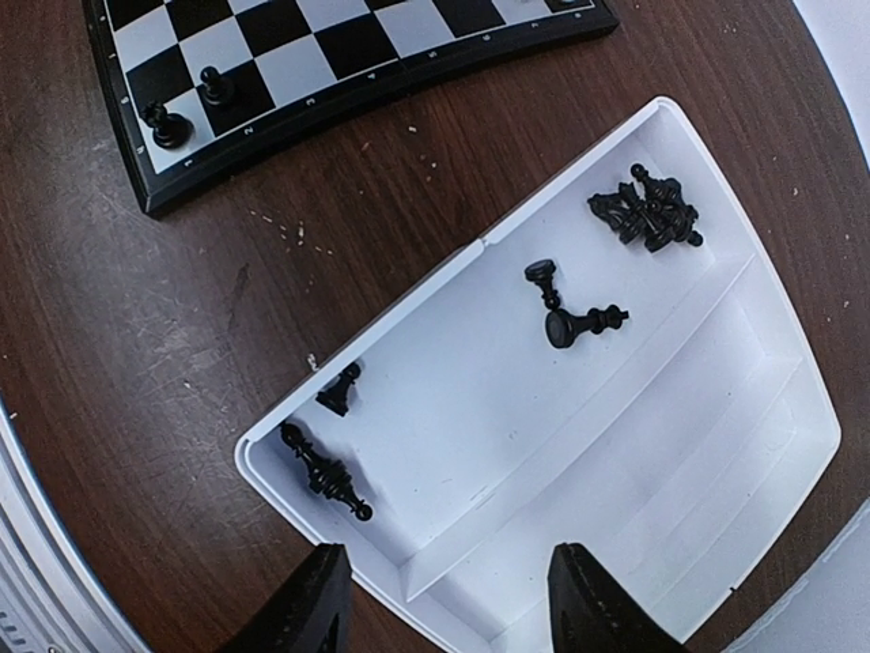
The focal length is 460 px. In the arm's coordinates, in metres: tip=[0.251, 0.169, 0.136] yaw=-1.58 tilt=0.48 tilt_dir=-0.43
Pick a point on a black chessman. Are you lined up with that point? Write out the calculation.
Black chessman: at (331, 479)
Spot straight below the gripper: (395, 444)
Error right in the picture ≈ -0.030 m
Error up in the picture ≈ -0.011 m
Picture right, in the arm's axes = (cos(yaw), sin(yaw)) = (cos(-1.58), sin(-1.58)) = (-0.009, -1.000)
Picture up, in the arm's axes = (-sin(yaw), cos(yaw)) = (1.000, -0.009)
Move = error right × picture right + error up × picture up = -0.030 × (-0.009, -1.000) + (-0.011) × (1.000, -0.009) = (-0.011, 0.030) m
Goal = tip + move = (0.251, 0.169) + (-0.011, 0.030) = (0.240, 0.199) m
Length of the move = √((-0.011)² + 0.030²) = 0.032 m
Lined up (within 0.02 m)? 0.032 ≥ 0.02, so no
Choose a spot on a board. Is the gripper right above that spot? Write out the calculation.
Board: at (306, 61)
Spot straight below the gripper: (395, 444)
Error right in the picture ≈ -0.044 m
Error up in the picture ≈ 0.183 m
Picture right, in the arm's axes = (cos(yaw), sin(yaw)) = (cos(-1.58), sin(-1.58)) = (-0.009, -1.000)
Picture up, in the arm's axes = (-sin(yaw), cos(yaw)) = (1.000, -0.009)
Move = error right × picture right + error up × picture up = -0.044 × (-0.009, -1.000) + 0.183 × (1.000, -0.009) = (0.183, 0.042) m
Goal = tip + move = (0.251, 0.169) + (0.183, 0.042) = (0.434, 0.211) m
Length of the move = √(0.183² + 0.042²) = 0.188 m
Lined up (within 0.02 m)? 0.188 ≥ 0.02, so no
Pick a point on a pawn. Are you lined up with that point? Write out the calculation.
Pawn: at (173, 129)
Spot straight below the gripper: (395, 444)
Error right in the picture ≈ -0.103 m
Error up in the picture ≈ 0.146 m
Picture right, in the arm's axes = (cos(yaw), sin(yaw)) = (cos(-1.58), sin(-1.58)) = (-0.009, -1.000)
Picture up, in the arm's axes = (-sin(yaw), cos(yaw)) = (1.000, -0.009)
Move = error right × picture right + error up × picture up = -0.103 × (-0.009, -1.000) + 0.146 × (1.000, -0.009) = (0.147, 0.102) m
Goal = tip + move = (0.251, 0.169) + (0.147, 0.102) = (0.398, 0.271) m
Length of the move = √(0.147² + 0.102²) = 0.179 m
Lined up (within 0.02 m)? 0.179 ≥ 0.02, so no
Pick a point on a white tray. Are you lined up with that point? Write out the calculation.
White tray: at (666, 442)
Spot straight below the gripper: (395, 444)
Error right in the picture ≈ 0.157 m
Error up in the picture ≈ -0.015 m
Picture right, in the arm's axes = (cos(yaw), sin(yaw)) = (cos(-1.58), sin(-1.58)) = (-0.009, -1.000)
Picture up, in the arm's axes = (-sin(yaw), cos(yaw)) = (1.000, -0.009)
Move = error right × picture right + error up × picture up = 0.157 × (-0.009, -1.000) + (-0.015) × (1.000, -0.009) = (-0.016, -0.157) m
Goal = tip + move = (0.251, 0.169) + (-0.016, -0.157) = (0.235, 0.012) m
Length of the move = √((-0.016)² + (-0.157)²) = 0.158 m
Lined up (within 0.02 m)? 0.158 ≥ 0.02, so no
